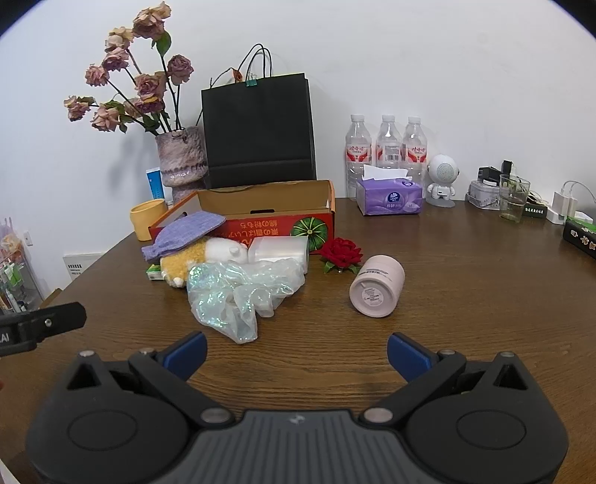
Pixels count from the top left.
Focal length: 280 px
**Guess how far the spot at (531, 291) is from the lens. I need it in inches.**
12

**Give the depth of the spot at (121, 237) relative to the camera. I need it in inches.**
37

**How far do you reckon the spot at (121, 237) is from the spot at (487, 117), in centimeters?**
132

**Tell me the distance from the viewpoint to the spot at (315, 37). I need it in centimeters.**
53

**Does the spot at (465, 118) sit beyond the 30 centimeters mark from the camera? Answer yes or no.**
Yes

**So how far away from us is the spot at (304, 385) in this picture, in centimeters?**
24

